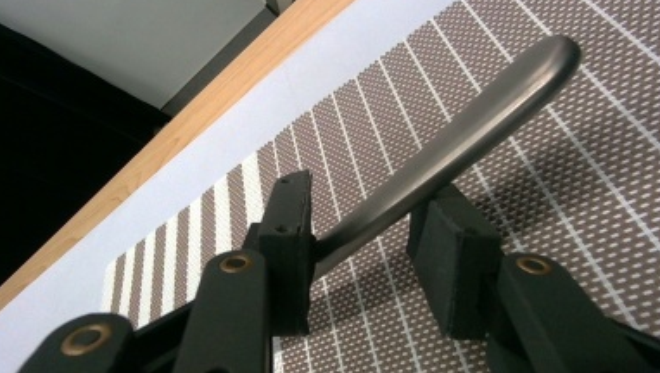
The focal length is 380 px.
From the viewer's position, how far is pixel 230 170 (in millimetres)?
202

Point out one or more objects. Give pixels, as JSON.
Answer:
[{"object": "grey metal utensil handle", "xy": [446, 145]}]

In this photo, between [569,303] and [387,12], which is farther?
[387,12]

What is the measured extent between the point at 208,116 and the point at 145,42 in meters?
1.59

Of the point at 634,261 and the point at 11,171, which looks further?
the point at 11,171

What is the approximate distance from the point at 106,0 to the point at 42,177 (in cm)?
71.5

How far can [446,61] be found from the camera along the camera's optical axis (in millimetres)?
139

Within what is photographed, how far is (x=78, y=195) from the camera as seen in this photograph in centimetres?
144.3

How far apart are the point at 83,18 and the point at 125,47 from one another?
17.6 cm

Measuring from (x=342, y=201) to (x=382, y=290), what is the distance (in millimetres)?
39

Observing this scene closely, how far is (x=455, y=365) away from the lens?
0.10 m

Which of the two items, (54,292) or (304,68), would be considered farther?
(54,292)

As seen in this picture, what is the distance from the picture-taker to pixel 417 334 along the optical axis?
11.0 cm

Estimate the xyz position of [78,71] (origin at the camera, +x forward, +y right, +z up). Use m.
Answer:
(1.585, -1.073, 0.492)

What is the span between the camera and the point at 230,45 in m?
1.70

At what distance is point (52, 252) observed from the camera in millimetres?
405

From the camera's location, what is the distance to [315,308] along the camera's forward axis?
13.5 centimetres

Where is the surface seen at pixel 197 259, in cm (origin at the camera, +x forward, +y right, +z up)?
(19.1, -6.7, -3.7)
